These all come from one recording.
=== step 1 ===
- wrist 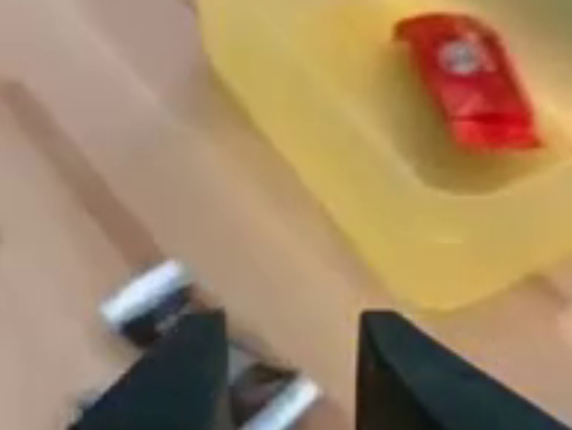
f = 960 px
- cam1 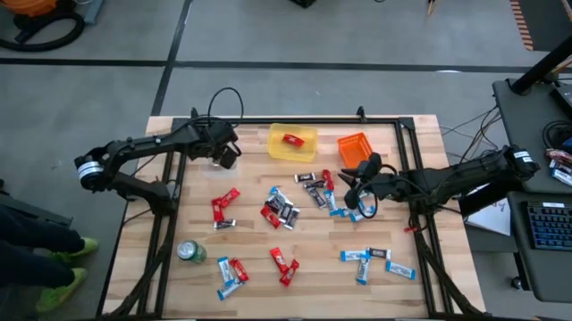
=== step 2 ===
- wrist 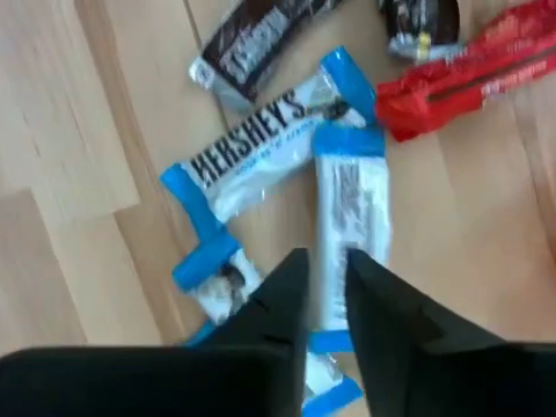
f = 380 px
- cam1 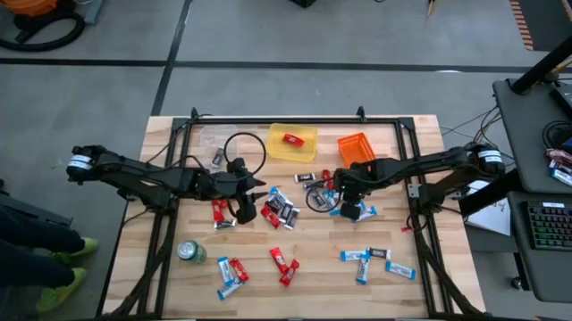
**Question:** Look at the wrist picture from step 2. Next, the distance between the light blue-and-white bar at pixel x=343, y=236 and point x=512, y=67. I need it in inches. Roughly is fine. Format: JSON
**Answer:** {"value_in": 3}

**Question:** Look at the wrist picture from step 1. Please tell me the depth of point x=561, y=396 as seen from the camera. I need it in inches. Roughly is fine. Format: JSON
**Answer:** {"value_in": 12}

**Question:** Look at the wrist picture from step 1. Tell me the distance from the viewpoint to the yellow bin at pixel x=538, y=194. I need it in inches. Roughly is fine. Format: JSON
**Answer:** {"value_in": 11}

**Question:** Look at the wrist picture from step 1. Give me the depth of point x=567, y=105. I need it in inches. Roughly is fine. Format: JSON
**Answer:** {"value_in": 15}

